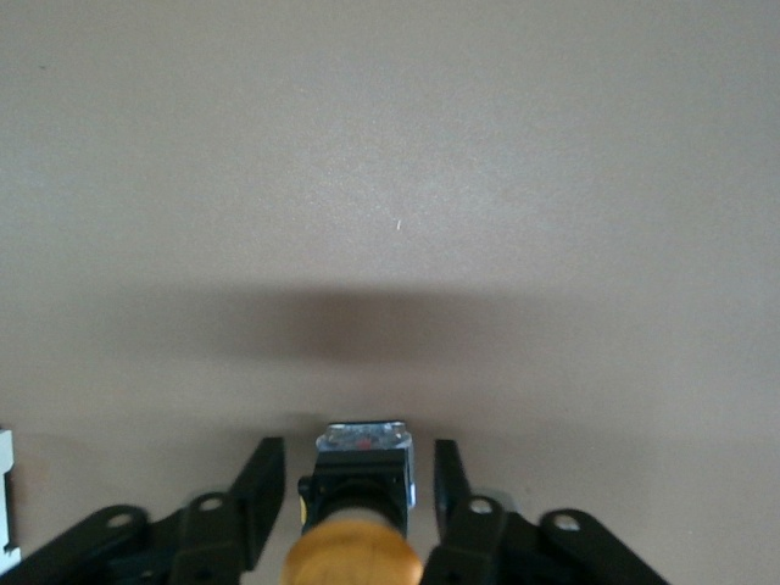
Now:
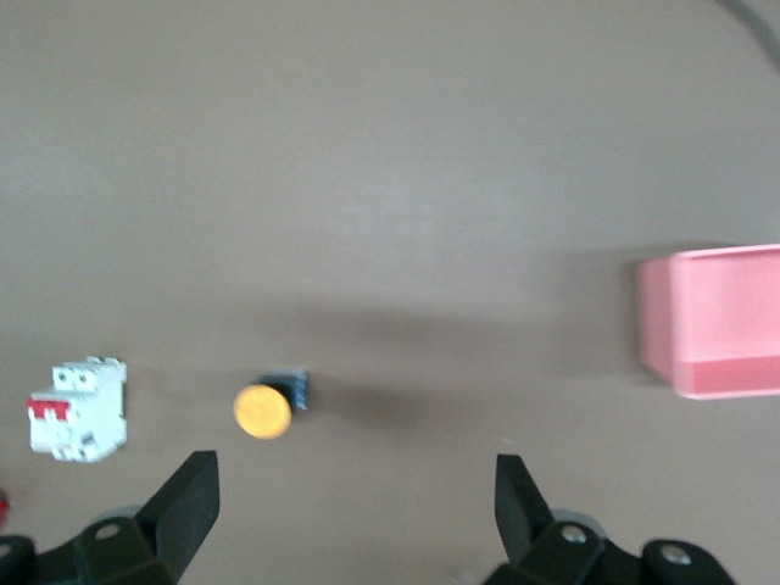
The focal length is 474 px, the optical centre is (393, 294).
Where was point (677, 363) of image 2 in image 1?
out of view
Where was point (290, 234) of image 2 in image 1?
[358, 127]
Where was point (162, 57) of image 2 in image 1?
out of view
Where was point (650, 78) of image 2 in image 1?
out of view
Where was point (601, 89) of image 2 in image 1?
out of view
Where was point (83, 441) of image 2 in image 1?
out of view
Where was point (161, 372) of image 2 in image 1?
[91, 443]
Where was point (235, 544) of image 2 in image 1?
out of view
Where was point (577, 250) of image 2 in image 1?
out of view
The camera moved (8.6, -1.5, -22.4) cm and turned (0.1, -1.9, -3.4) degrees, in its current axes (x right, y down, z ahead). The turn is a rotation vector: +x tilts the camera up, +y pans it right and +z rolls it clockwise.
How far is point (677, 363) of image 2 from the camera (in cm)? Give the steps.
Match in image 1: out of view, so can't triangulate
Depth ≈ 35.5 cm
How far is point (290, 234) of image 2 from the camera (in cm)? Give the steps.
Match in image 1: (358, 127)
Lens distortion: small
Corrected for the turn = (358, 127) rotated by (-0.1, 1.9, 3.4) degrees = (384, 127)
Shift in y = 127 − 234 = -107 px
Pixels from centre = 127 − 294 = -167 px
Depth = (focal length × move down − pixels from centre × move ahead) ÷ shift = (474 × (-1.5) − (-167) × (-22.4)) ÷ (-107) = (-711 − 3740.8) ÷ (-107) = -4451.8 ÷ (-107) = 41.6 cm
